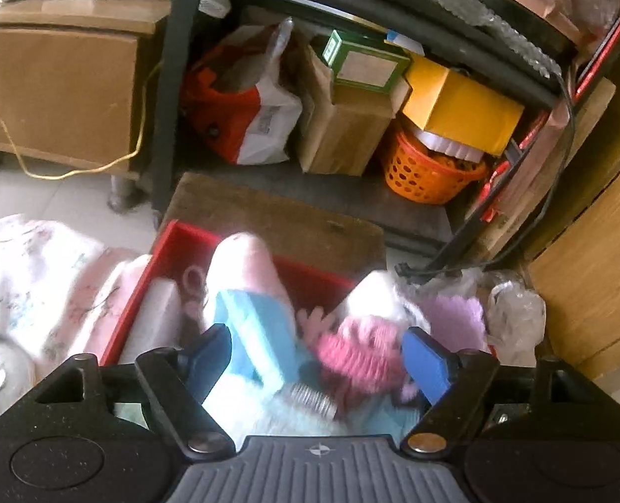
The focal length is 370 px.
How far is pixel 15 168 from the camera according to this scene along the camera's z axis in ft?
1.967

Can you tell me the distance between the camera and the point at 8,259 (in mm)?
258

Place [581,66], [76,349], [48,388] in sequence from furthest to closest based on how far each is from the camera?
[581,66] → [76,349] → [48,388]

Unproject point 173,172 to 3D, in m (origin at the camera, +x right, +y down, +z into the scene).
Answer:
(-0.219, -0.127, 0.558)

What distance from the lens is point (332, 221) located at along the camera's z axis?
453 millimetres

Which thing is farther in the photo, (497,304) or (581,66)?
(497,304)

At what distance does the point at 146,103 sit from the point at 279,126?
219 mm

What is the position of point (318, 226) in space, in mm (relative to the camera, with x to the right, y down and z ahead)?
(10, -29, 438)

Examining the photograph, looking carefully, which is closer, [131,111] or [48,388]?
[48,388]

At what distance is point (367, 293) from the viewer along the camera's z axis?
0.268m

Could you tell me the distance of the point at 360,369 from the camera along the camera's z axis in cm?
20.7

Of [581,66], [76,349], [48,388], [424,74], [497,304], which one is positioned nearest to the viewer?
[48,388]

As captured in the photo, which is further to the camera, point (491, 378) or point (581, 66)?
point (581, 66)

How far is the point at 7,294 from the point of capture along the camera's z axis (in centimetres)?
24.2

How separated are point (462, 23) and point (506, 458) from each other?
459 millimetres

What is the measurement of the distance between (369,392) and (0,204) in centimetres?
75.7

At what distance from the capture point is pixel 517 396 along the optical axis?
0.258ft

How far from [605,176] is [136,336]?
791 mm

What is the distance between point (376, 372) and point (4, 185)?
0.795 meters

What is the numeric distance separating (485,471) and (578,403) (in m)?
0.033

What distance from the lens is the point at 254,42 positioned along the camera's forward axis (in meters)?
0.557

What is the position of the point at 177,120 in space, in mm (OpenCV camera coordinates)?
(-188, -184, 480)

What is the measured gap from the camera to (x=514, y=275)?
0.729 metres
